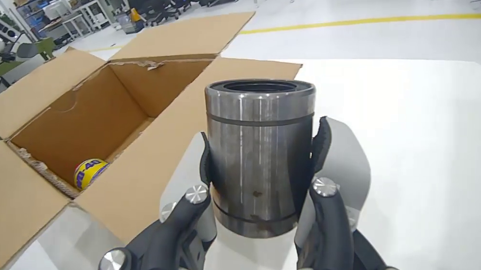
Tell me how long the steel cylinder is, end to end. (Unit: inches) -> 3.1 in
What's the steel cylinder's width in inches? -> 1.9 in
